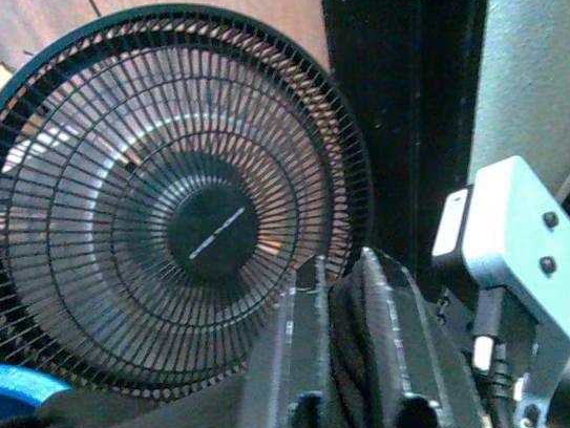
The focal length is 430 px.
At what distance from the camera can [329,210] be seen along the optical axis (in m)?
0.434

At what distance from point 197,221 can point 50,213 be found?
0.349 ft

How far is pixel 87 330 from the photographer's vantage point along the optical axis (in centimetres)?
31.0

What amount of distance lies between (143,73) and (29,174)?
10.4 centimetres

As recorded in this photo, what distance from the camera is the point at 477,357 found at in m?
0.122

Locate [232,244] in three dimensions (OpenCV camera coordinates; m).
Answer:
(-0.046, 0.027, 0.373)

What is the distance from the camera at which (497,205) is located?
0.136m

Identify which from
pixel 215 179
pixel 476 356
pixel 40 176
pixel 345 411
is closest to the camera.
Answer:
pixel 345 411

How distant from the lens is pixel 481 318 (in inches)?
5.01

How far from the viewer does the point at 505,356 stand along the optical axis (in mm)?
120

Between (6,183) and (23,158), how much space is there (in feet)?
0.062

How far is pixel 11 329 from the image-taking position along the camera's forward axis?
28.1cm

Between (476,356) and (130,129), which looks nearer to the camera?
(476,356)

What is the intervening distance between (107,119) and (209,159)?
83mm

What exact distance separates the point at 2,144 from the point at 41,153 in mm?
22

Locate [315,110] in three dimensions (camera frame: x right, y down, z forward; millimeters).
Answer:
(28, -96, 396)

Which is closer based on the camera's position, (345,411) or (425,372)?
(425,372)

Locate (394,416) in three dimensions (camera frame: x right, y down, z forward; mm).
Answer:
(17, 31, 66)

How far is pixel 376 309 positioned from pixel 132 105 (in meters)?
0.277

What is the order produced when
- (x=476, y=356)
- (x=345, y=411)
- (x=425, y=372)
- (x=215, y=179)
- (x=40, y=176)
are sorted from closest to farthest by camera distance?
1. (x=425, y=372)
2. (x=345, y=411)
3. (x=476, y=356)
4. (x=40, y=176)
5. (x=215, y=179)

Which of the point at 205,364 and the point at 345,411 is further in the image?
the point at 205,364

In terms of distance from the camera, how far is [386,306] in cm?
8.1

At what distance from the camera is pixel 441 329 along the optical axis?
3.05 inches
